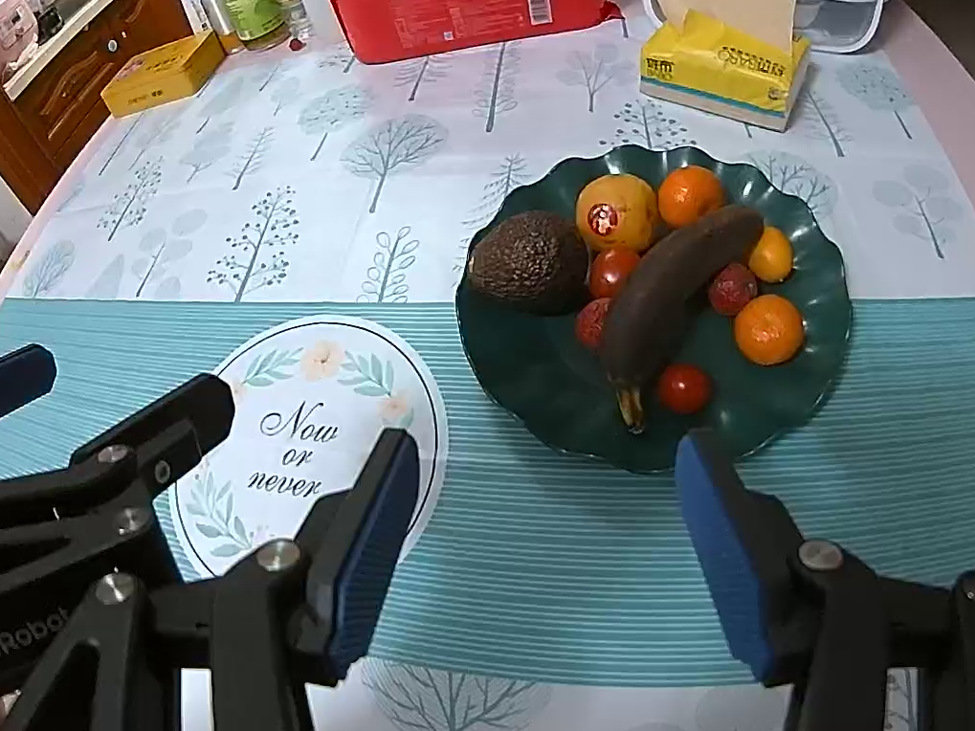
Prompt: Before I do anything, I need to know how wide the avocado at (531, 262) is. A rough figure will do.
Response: 0.07m.

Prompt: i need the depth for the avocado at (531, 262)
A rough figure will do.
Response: 0.32m.

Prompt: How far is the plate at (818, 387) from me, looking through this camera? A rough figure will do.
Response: 0.29m.

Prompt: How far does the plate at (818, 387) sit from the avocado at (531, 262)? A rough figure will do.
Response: 0.17m.

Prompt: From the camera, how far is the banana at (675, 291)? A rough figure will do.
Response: 0.30m.

